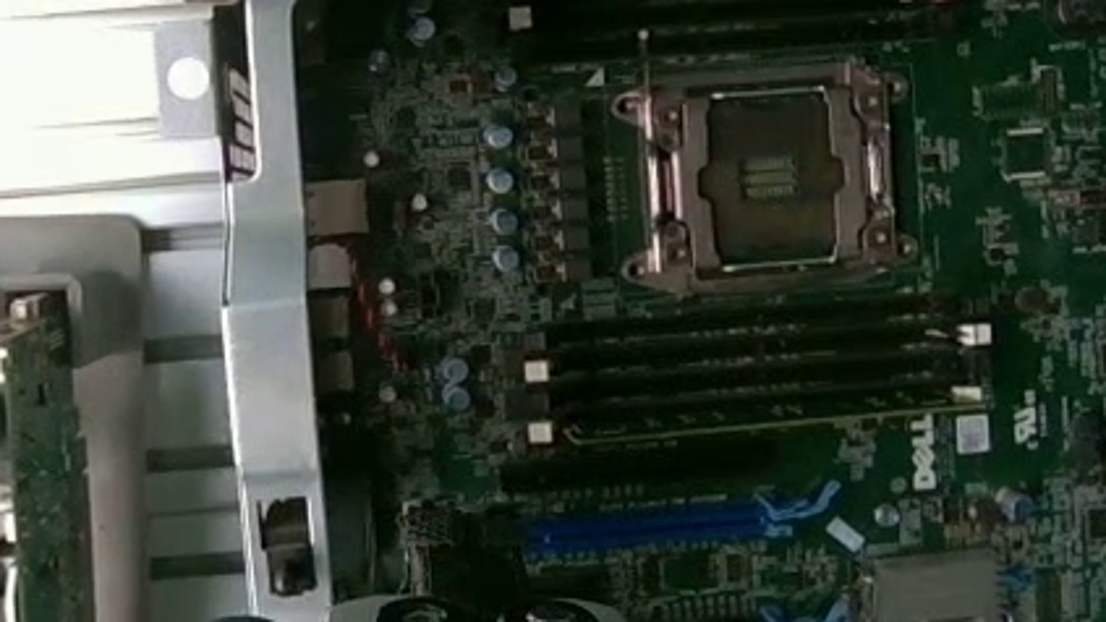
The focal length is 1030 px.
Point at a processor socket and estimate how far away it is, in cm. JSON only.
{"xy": [764, 163], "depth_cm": 34.9}
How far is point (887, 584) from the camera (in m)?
0.354
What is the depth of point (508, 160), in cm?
34.9
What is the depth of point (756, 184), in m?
0.349
